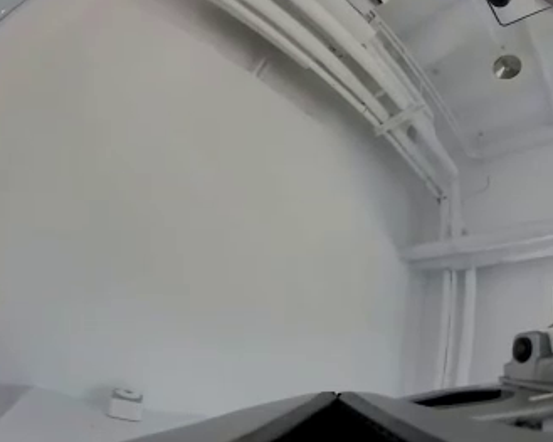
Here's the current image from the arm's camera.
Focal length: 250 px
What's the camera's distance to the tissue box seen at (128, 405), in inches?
31.7in.
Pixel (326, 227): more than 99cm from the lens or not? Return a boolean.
True
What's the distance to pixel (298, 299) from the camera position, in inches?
Depth: 57.4in.
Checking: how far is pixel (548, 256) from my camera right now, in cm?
Roughly 129.2cm.
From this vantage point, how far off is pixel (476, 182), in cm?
About 197.0cm from the camera.
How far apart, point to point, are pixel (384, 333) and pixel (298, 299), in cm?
My estimate is 86.7cm.
